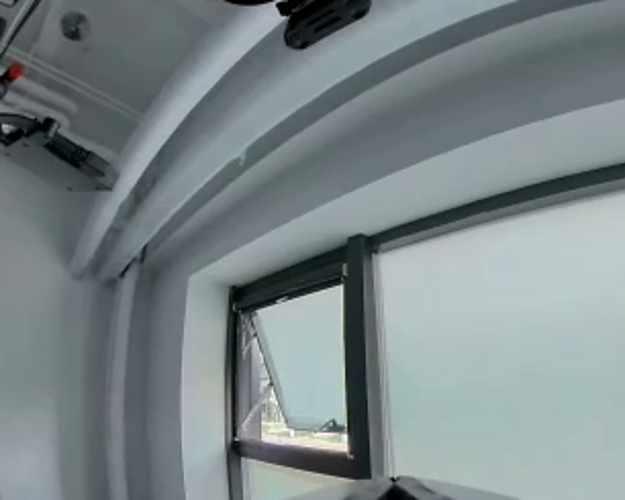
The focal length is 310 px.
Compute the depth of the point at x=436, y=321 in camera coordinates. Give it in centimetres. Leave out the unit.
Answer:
95.8
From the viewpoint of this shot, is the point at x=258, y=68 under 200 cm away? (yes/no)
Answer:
yes
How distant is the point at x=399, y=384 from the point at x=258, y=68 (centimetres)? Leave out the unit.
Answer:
110.8
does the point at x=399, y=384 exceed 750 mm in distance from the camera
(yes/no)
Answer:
yes
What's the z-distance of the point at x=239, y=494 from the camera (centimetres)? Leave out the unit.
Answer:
132.7
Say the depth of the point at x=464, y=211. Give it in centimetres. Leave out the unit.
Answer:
95.1
